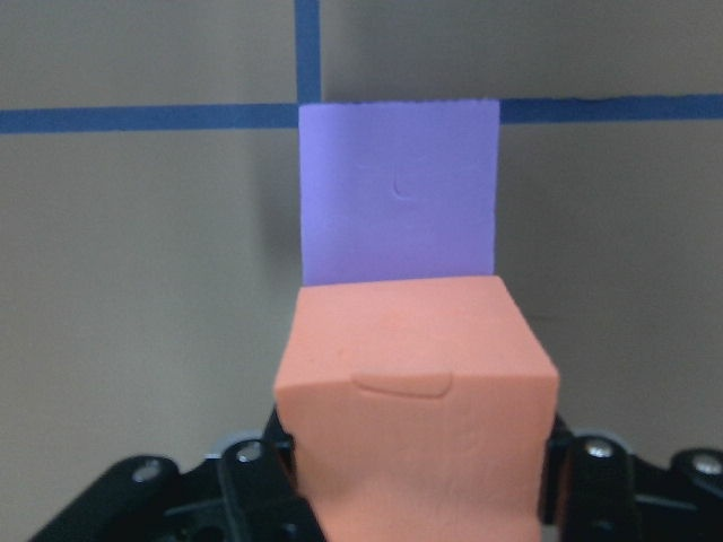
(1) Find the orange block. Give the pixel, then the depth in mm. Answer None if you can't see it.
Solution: <418, 394>, 117 millimetres
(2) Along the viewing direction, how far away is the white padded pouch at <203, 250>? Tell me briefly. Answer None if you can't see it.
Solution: None
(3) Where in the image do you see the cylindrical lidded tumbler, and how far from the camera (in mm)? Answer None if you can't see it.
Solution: None
